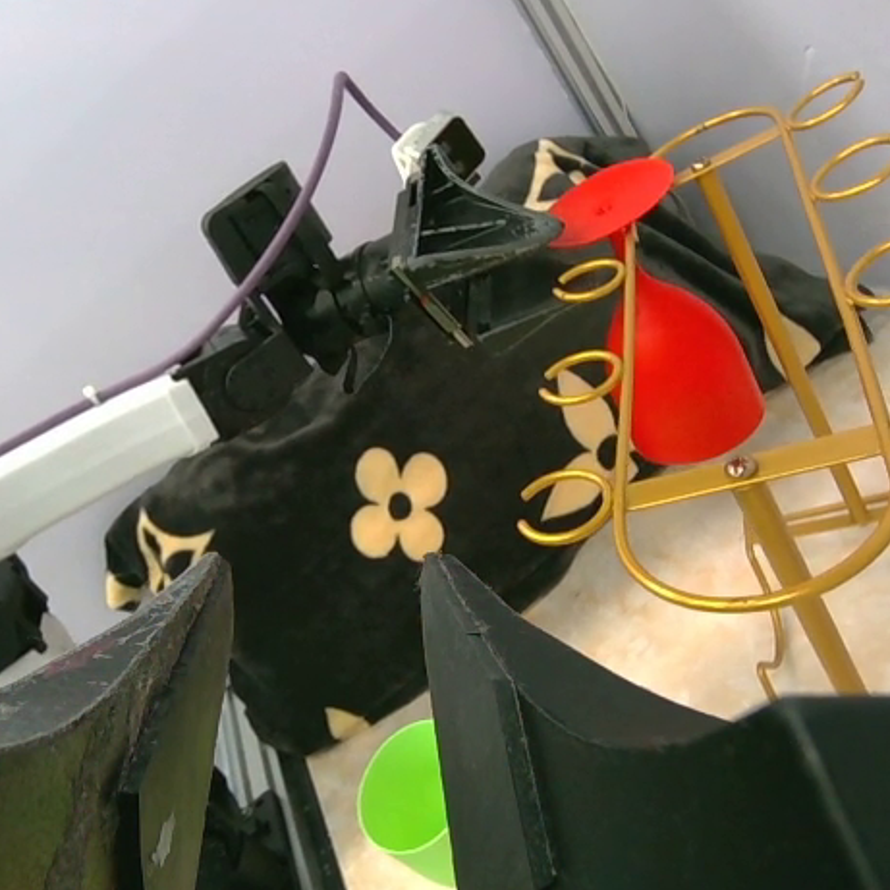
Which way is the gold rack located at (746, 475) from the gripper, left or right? Right, no doubt.
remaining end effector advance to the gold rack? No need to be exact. I'd say 0.06 m.
